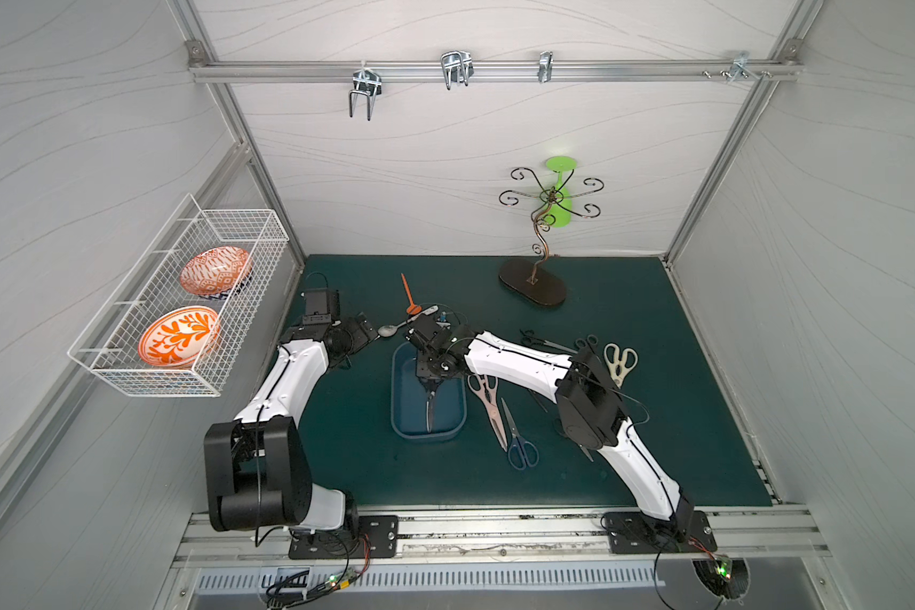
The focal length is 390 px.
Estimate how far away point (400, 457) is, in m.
0.848
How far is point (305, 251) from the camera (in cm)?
124.7
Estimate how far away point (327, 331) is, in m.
0.647
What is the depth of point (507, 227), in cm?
118.8
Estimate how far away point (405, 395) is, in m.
0.931
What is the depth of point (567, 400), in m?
0.539
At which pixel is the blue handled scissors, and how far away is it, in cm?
(523, 452), 84.9 cm
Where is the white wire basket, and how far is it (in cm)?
(178, 323), 64.6 cm
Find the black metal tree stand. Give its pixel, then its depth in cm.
(539, 283), 115.1 cm
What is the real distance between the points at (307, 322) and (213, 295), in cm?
16.1
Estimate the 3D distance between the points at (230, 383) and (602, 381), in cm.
57.8
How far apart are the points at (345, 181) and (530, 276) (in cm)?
58.0
